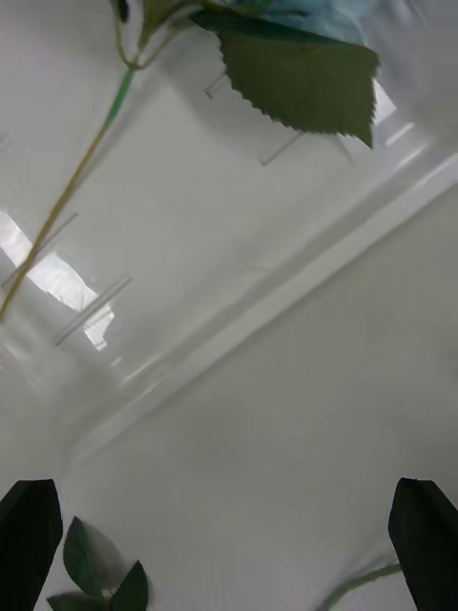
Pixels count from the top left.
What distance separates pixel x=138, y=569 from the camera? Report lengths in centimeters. 31.0 centimeters
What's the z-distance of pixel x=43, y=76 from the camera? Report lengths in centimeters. 21.1 centimeters
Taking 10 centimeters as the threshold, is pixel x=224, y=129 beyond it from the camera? yes
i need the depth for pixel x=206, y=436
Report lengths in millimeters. 274 millimeters
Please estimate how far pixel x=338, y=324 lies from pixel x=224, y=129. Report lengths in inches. 5.5 inches
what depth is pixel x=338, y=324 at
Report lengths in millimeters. 245 millimeters
